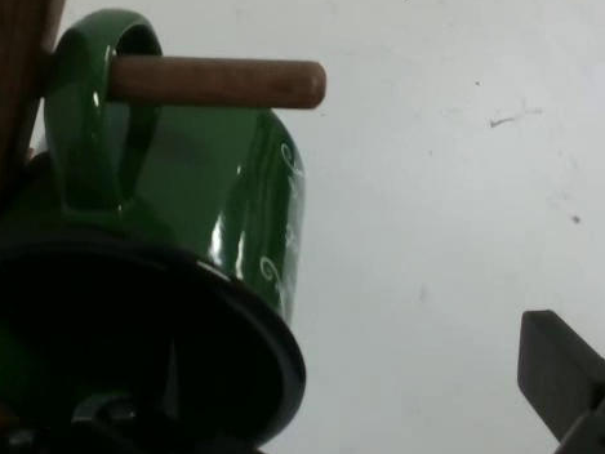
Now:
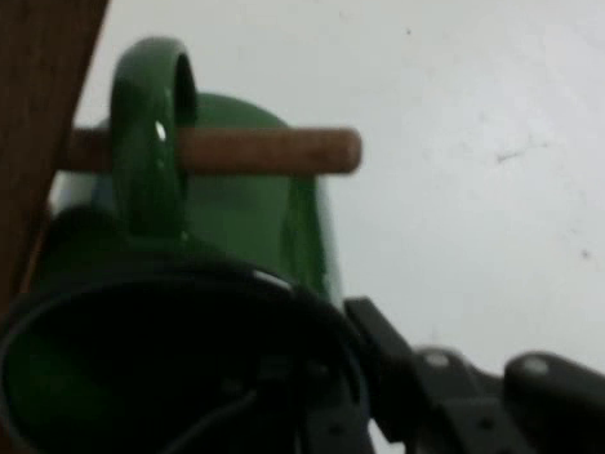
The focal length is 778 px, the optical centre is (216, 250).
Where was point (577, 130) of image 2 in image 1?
[572, 99]
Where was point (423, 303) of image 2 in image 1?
[411, 261]
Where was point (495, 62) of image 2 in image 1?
[492, 30]
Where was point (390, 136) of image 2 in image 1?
[383, 98]
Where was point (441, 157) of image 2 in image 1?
[434, 121]
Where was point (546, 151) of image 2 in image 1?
[540, 118]
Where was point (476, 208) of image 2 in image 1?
[468, 171]
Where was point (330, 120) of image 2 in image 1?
hidden
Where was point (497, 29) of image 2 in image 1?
out of view
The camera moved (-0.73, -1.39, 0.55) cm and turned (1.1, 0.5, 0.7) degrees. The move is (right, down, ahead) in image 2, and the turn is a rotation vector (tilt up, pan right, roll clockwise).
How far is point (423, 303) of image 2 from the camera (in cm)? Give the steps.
In image 1: (411, 261)
Lens distortion: small
Corrected for the turn = (411, 261) rotated by (-1.1, -0.5, -0.7) degrees = (404, 274)
Shift in y = 274 - 303 = -29 px
Pixels from centre = 274 - 250 = 24 px
Depth = (focal length × move down - pixels from centre × move ahead) / shift = (778 × (-1.39) - 24 × 0.55) / (-29) = (-1081.42 - 13.2) / (-29) = -1094.62 / (-29) = 37.7 cm
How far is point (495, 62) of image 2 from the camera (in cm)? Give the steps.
In image 1: (492, 30)
Lens distortion: small
Corrected for the turn = (492, 30) rotated by (-1.1, -0.5, -0.7) degrees = (480, 43)
Shift in y = 43 - 62 = -19 px
Pixels from centre = 43 - 250 = -207 px
Depth = (focal length × move down - pixels from centre × move ahead) / shift = (778 × (-1.39) - (-207) × 0.55) / (-19) = (-1081.42 - (-113.85)) / (-19) = -967.57 / (-19) = 50.9 cm
